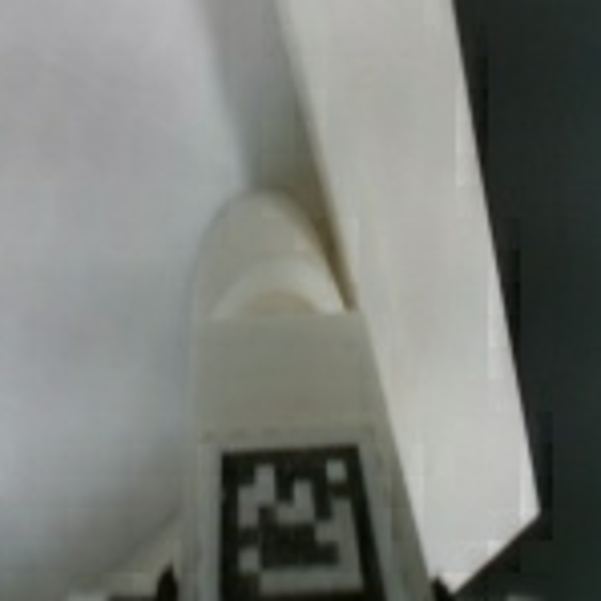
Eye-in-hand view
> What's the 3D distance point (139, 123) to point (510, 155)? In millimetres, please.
88mm
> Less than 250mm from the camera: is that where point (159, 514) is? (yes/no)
Yes
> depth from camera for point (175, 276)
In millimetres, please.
148mm
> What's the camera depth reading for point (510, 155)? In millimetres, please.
158mm
